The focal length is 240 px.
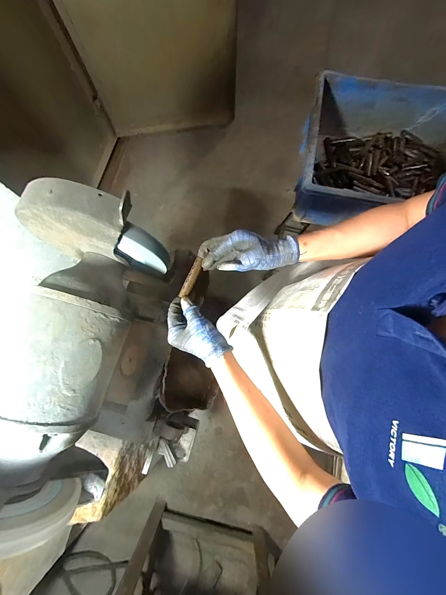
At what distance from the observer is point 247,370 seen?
0.527 metres

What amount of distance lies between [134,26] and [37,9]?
41.2 cm

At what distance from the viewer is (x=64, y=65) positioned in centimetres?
121.1

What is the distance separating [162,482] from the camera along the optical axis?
1.198 meters

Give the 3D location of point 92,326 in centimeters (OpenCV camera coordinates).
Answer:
(-19.3, 4.3, 34.8)

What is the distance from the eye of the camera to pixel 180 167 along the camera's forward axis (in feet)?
5.567

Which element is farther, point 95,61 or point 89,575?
point 95,61

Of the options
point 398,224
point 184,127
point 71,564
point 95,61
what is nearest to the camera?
point 398,224

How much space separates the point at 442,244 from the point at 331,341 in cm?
14.1

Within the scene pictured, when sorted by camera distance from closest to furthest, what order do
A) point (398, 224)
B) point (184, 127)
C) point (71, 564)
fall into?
point (398, 224) → point (71, 564) → point (184, 127)

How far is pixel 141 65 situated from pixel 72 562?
256.0 centimetres

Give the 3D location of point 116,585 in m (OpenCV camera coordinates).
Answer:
(-0.478, 1.292, 1.056)

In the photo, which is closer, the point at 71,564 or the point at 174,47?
the point at 71,564

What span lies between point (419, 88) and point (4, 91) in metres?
1.715

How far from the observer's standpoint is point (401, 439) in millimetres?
171

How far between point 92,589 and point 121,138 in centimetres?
244.3

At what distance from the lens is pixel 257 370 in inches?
20.38

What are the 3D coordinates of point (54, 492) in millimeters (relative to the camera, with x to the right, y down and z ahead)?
(-257, 297, 358)

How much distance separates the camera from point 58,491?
0.363m

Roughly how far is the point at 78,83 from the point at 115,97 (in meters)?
0.191

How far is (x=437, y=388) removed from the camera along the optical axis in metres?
0.158

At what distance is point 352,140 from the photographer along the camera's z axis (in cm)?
77.5

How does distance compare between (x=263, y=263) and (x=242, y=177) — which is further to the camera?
(x=242, y=177)
